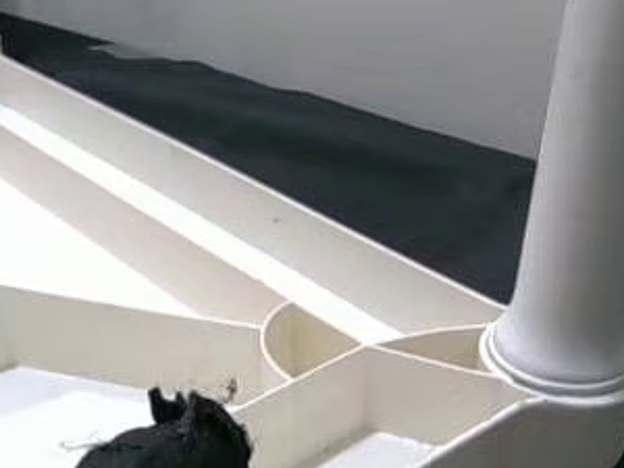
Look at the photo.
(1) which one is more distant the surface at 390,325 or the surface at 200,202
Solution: The surface at 200,202, I'd say.
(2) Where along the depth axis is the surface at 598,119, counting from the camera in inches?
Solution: The surface at 598,119 sits about 10 inches away.
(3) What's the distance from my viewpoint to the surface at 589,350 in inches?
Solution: It's 11 inches away.
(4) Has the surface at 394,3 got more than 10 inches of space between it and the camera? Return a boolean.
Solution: true
